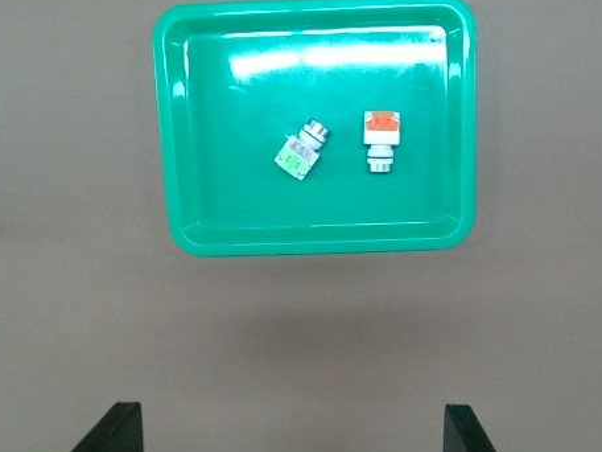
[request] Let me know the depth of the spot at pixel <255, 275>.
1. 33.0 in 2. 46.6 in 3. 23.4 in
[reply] 3
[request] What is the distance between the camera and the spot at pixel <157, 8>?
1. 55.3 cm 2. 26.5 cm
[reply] 1
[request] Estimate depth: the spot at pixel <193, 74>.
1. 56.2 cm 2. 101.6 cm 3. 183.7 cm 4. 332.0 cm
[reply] 1
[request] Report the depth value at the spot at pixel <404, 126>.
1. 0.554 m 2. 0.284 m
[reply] 1
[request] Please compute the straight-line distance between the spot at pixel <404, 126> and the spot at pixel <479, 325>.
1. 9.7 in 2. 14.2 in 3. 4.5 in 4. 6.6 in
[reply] 1
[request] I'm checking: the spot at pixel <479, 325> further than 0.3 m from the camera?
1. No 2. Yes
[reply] 2
